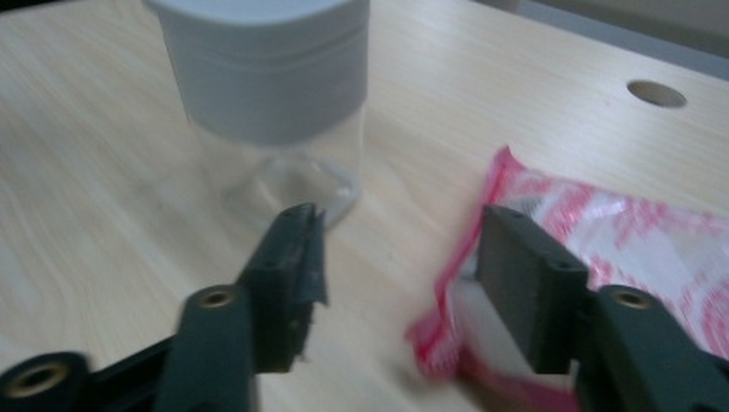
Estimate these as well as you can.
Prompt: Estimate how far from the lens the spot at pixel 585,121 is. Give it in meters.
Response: 0.307 meters

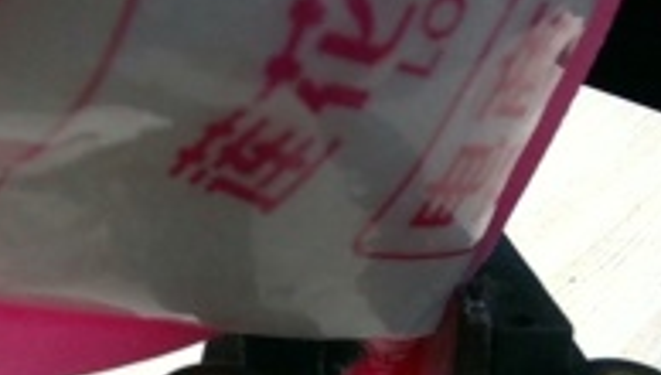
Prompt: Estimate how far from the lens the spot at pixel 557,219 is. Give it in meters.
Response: 0.251 meters

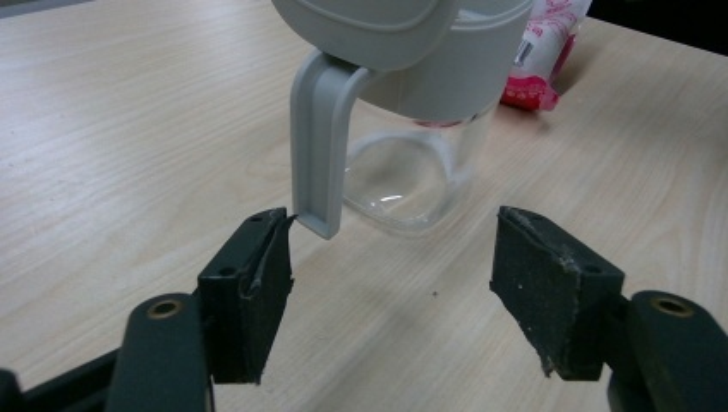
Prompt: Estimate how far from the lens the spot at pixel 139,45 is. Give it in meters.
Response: 0.326 meters

